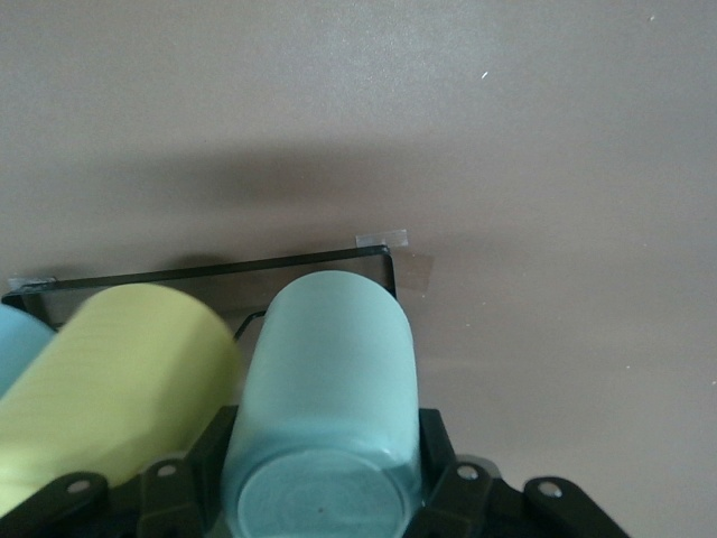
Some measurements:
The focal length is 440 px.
[request] Tell me how far into the scene the rack at 224,274 sits, measured from the camera. Measure in inches. Return JSON.
[reply] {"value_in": 10.3}
[request] Tell me how far into the scene the spot at 368,270 sits, measured from the camera. Measure in inches. Return JSON.
[reply] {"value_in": 10.4}
[request] Tell me how far into the scene the spot at 84,423 sits, measured from the camera. Measure in inches. Return JSON.
[reply] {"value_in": 5.0}
[request] Tell me how far into the scene the mint cup at 325,380 sits, measured from the camera. Measure in inches. Return JSON.
[reply] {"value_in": 5.3}
[request] Tell me how far into the scene the spot at 536,319 sits, measured from the camera. Measure in inches. Return JSON.
[reply] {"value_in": 11.2}
[request] Tell me how far into the scene the spot at 267,209 sits, measured from the camera. Measure in inches. Return JSON.
[reply] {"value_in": 9.8}
[request] Distance between the mint cup at 325,380 and the spot at 84,423 please
Measure in inches. Return JSON.
[reply] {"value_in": 2.8}
